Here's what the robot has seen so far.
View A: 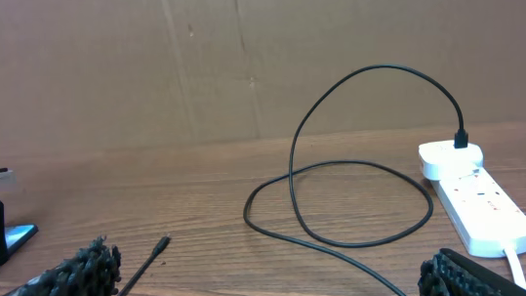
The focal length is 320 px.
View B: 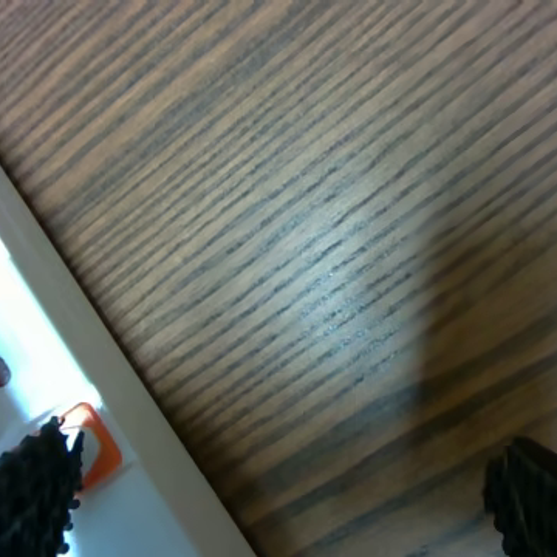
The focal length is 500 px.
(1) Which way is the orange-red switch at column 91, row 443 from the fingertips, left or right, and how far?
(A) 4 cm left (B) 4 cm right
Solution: (A)
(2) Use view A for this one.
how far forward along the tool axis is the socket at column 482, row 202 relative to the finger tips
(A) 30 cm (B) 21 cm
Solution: (B)
